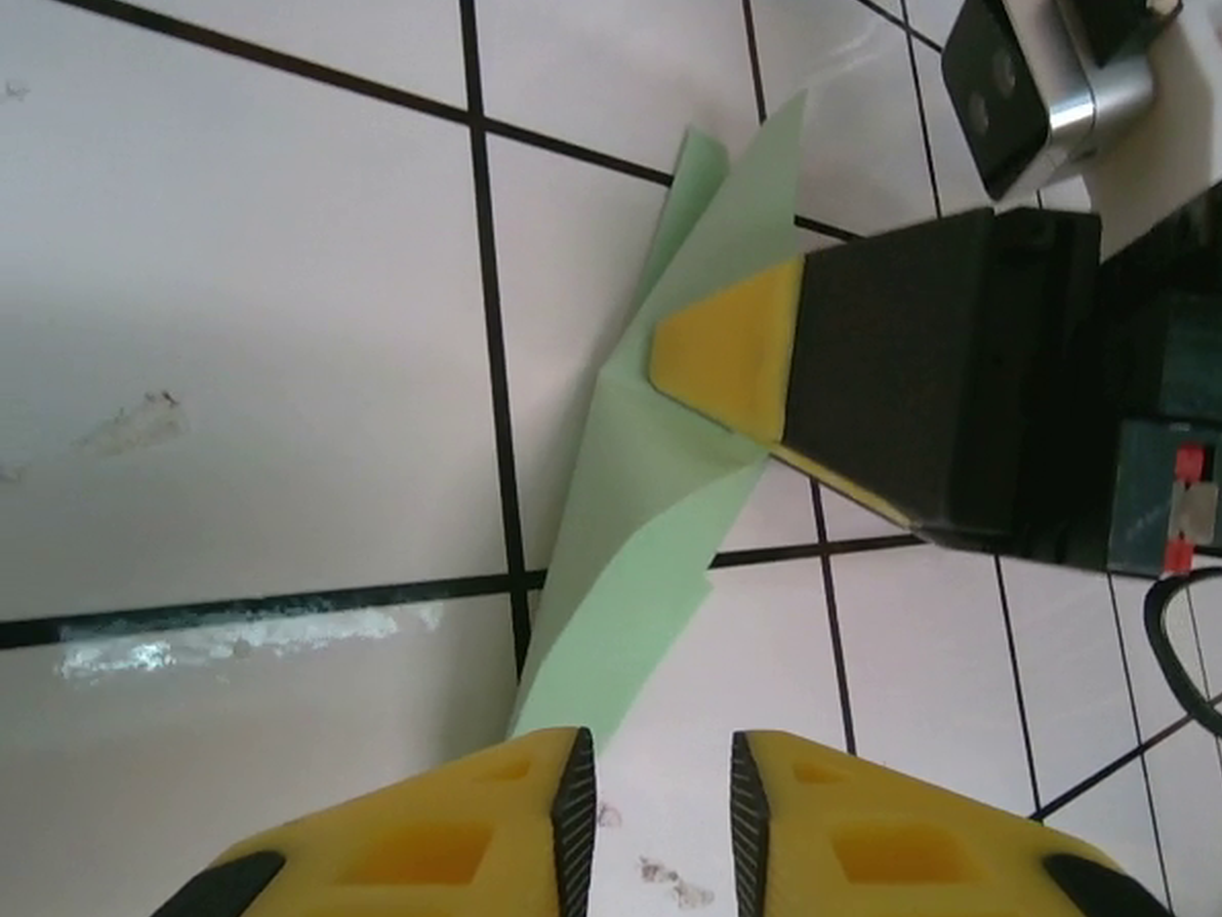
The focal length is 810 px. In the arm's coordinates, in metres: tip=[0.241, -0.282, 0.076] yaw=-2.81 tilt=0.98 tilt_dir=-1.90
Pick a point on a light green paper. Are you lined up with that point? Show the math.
Light green paper: pixel (663, 481)
Going straight down, the gripper lands at: (403, 736)
Gap right in the image ≈ 0.055 m
Gap up in the image ≈ 0.054 m
Image right, in the arm's axes = (cos(yaw), sin(yaw)) = (cos(-2.81), sin(-2.81)) = (-0.946, -0.326)
Image up, in the arm's axes = (-sin(yaw), cos(yaw)) = (0.326, -0.946)
Move = gap right · image right + gap up · image up = 0.055 · (-0.946, -0.326) + 0.054 · (0.326, -0.946) = (-0.034, -0.069) m
Goal = tip + move = (0.241, -0.282) + (-0.034, -0.069) = (0.207, -0.351) m
Distance to move = √((-0.034)² + (-0.069)²) = 0.077 m
Lined up (within 0.02 m)? 0.077 ≥ 0.02, so no
